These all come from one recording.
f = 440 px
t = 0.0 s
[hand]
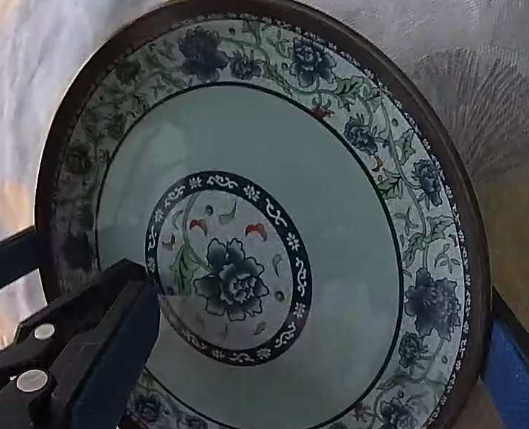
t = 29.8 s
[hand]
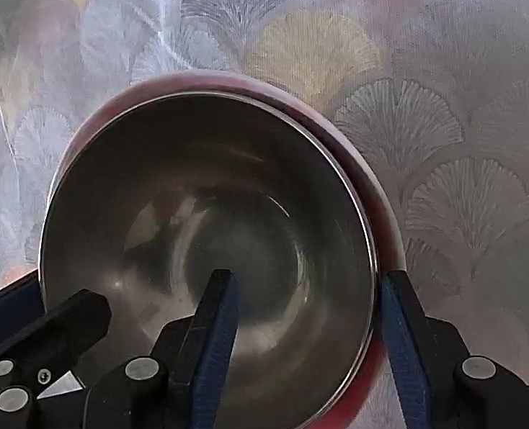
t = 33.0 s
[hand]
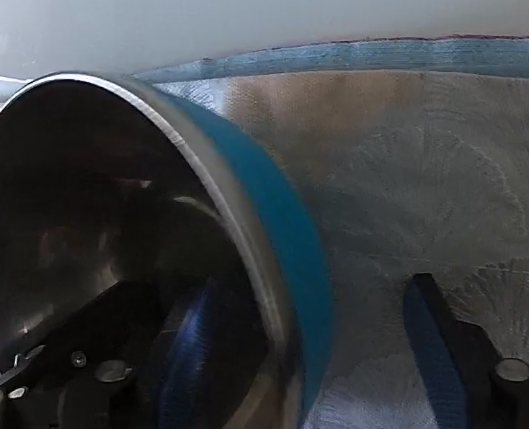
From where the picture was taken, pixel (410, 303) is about 0.11 m away.
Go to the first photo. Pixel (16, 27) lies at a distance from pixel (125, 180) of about 0.17 m.
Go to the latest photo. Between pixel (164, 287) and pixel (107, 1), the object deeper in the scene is pixel (107, 1).
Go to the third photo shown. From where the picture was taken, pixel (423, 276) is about 0.11 m away.
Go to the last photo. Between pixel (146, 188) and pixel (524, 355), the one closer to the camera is pixel (524, 355).
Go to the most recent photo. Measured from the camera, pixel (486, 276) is 0.11 m away.
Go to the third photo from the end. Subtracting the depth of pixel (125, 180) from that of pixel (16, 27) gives 0.09 m.
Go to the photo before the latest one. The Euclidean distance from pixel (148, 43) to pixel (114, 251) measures 0.10 m.
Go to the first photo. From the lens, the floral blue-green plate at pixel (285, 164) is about 0.12 m away.
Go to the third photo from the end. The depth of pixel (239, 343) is 0.14 m.
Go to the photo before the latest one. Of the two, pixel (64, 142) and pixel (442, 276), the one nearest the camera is pixel (442, 276).
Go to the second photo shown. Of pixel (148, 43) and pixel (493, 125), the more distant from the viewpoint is pixel (148, 43).
